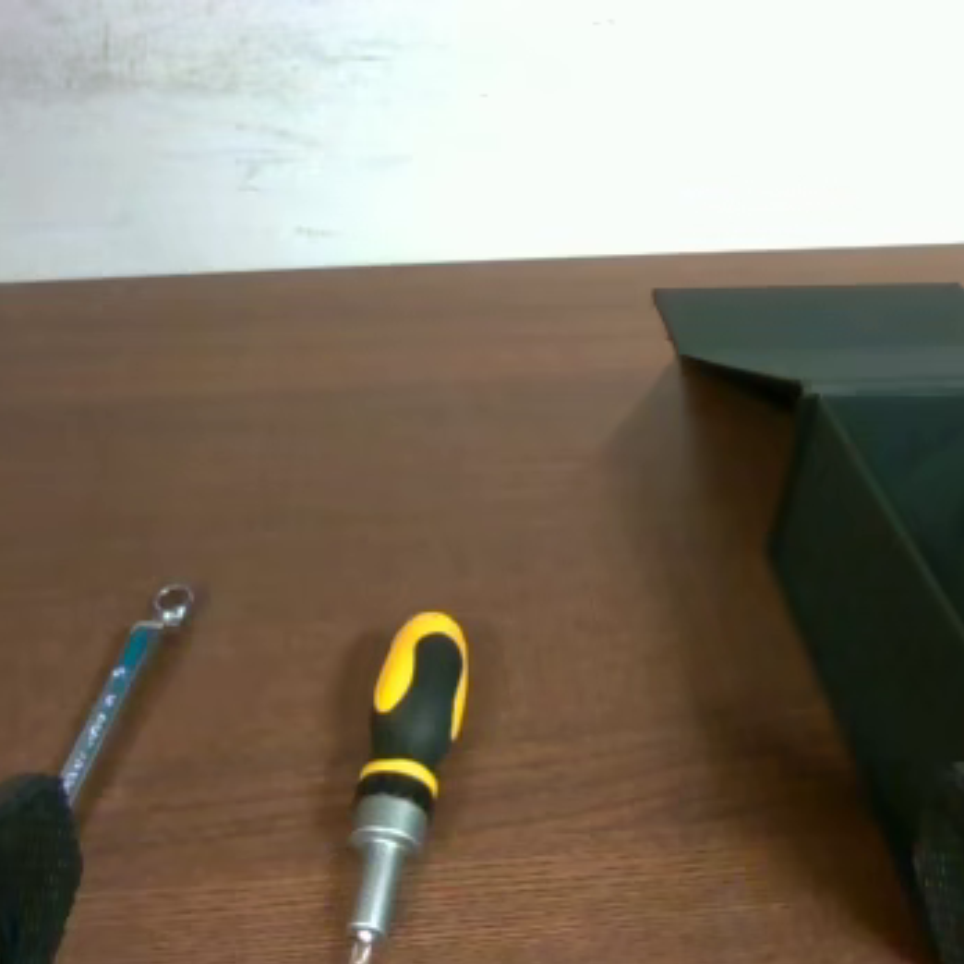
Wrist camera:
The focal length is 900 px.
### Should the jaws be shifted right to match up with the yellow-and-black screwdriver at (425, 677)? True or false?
False.

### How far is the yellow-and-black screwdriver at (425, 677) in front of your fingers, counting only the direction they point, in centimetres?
16.7cm.

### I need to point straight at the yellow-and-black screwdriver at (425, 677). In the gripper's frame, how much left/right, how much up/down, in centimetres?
Left by 2.5cm, down by 10.8cm.

